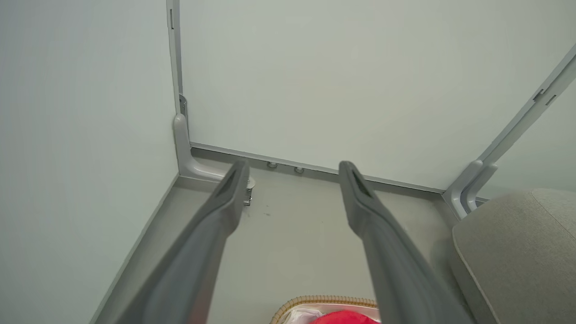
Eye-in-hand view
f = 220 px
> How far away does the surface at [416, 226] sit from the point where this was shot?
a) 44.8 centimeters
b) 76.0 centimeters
b) 76.0 centimeters
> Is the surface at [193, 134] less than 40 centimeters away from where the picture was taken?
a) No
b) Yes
a) No
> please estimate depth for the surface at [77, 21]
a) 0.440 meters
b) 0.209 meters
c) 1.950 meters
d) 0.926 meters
b) 0.209 meters
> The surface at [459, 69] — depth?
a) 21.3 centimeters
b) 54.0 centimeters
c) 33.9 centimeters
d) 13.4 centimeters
b) 54.0 centimeters
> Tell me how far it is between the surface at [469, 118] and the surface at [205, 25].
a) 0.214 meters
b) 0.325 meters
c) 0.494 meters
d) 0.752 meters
d) 0.752 meters
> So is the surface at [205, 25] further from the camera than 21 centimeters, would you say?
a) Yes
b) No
a) Yes
